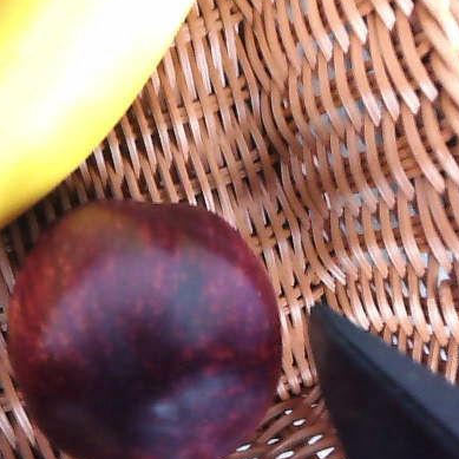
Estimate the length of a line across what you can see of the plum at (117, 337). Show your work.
True size ≈ 5.6 cm
Edges: (8, 337), (281, 337)
Size in pixels = 281 - 8 = 273 px
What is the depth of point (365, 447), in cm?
9.6
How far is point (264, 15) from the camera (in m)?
0.157
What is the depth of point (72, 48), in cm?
11.8
